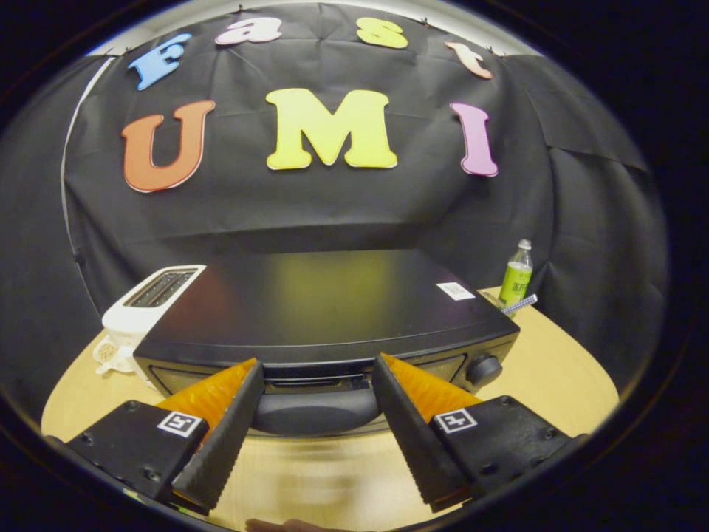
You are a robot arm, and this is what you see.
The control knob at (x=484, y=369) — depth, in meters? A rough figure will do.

0.18 m.

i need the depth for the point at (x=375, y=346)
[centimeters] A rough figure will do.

16 cm.

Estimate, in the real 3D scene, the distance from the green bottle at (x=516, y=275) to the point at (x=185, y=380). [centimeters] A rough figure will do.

57 cm.

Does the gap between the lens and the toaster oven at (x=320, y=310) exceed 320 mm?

No.

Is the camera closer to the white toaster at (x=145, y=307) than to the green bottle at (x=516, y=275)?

Yes.

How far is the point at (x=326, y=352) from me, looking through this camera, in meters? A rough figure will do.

0.15 m.

